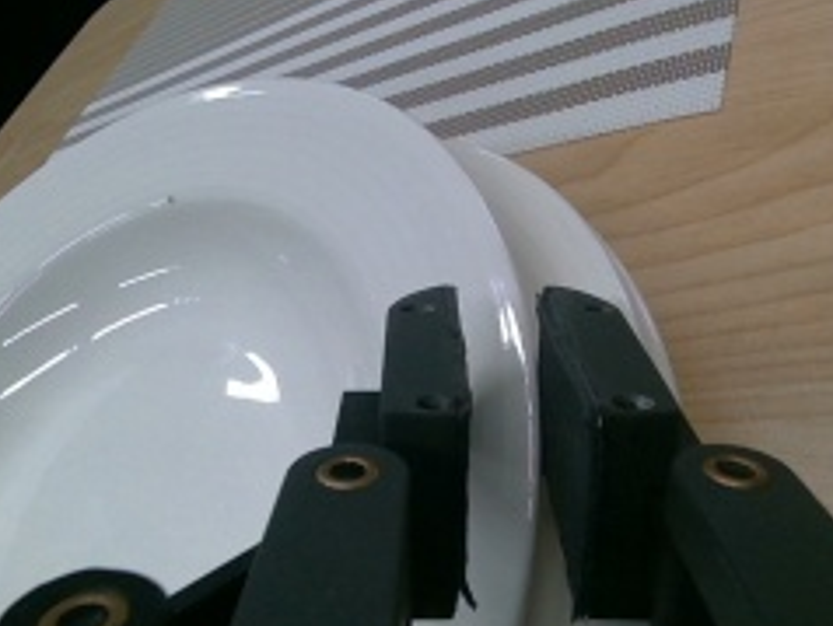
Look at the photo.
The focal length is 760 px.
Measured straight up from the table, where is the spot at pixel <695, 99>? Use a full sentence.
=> Relative to the table, the height of the spot at pixel <695, 99> is 0 mm.
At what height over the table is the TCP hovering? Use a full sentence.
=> To bring its tips level with the table, the hand must descend 55 mm.
